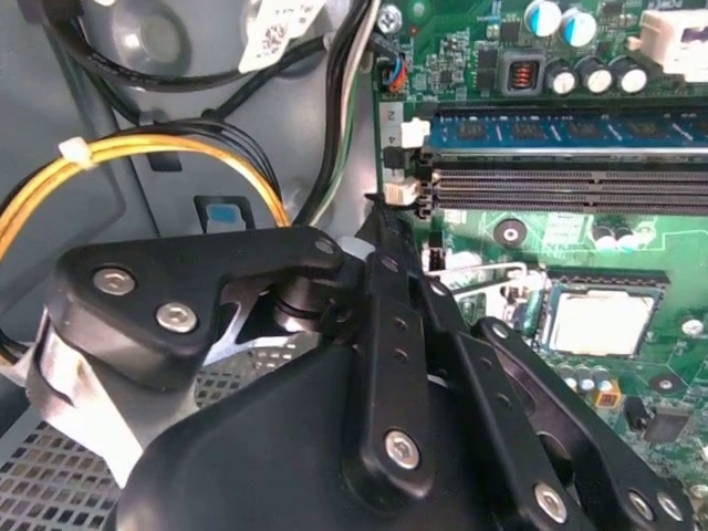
depth from camera for the surface at (385, 373)
Roughly is fine.
8 cm
How far back from the lens is the surface at (176, 69)? Roughly is fine.
16 cm
I want to know how far the surface at (474, 18) is from the camera. Roughly is fine.
13 cm
Which one is farther, camera-wise: the surface at (519, 294) or the surface at (173, 304)?
The surface at (519, 294)
Estimate the distance from the camera to the surface at (357, 60). Roughly is fine.
13 cm
